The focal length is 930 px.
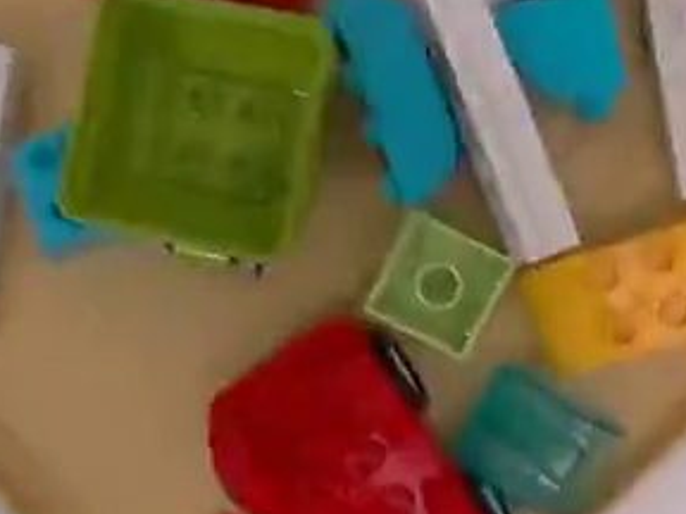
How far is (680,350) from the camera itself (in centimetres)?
26.9

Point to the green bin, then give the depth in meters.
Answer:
(196, 117), 0.277 meters

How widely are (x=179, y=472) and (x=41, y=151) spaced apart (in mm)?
106

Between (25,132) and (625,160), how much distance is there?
0.187 metres

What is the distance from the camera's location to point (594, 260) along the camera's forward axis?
10.09 inches

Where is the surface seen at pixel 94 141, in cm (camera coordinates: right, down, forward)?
(-6.7, -3.1, 26.1)

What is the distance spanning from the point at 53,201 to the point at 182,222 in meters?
0.046

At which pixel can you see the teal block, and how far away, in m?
(537, 441), 0.263 m

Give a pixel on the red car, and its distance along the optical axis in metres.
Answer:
(360,486), 0.260 metres

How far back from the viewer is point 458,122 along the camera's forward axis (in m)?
0.253

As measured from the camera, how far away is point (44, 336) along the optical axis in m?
0.305

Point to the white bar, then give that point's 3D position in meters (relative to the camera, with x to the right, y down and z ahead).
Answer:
(489, 82), at (0.038, -0.045, 0.240)

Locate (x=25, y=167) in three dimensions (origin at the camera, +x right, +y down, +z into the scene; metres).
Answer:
(-0.090, -0.025, 0.276)

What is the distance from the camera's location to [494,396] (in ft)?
0.879

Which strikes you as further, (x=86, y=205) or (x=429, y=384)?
(x=429, y=384)

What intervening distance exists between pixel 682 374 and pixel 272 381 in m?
0.121

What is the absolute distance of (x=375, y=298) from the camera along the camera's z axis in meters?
0.265

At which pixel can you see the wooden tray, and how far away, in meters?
[98,415], 0.302 meters

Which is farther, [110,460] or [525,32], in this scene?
[110,460]

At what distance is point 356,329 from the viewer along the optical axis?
267 millimetres

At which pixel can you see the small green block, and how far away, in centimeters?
(441, 284), 26.2 centimeters

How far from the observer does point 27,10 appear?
1.010 feet

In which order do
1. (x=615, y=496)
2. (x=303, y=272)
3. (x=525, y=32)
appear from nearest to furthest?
(x=525, y=32), (x=615, y=496), (x=303, y=272)
